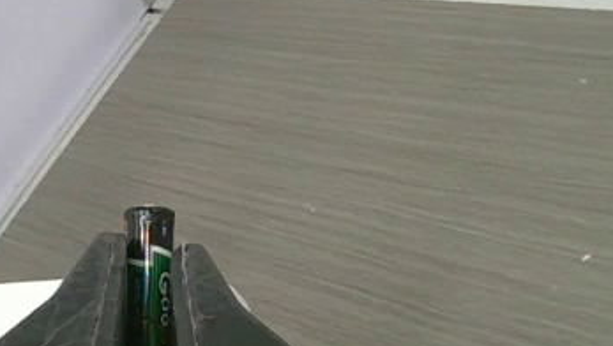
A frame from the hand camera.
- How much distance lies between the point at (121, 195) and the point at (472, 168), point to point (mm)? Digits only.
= 293
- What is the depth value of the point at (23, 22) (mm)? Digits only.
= 747
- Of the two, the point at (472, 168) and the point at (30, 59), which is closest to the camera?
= point at (472, 168)
